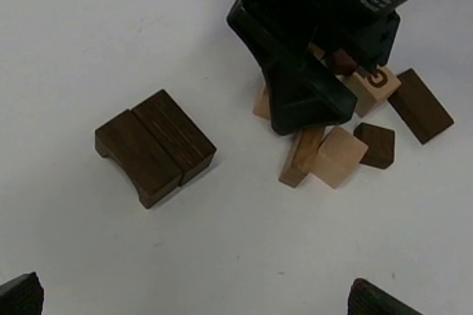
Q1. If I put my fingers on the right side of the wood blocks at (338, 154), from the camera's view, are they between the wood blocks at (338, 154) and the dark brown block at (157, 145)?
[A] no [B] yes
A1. A

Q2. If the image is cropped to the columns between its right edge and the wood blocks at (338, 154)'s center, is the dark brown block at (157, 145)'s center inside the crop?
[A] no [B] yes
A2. A

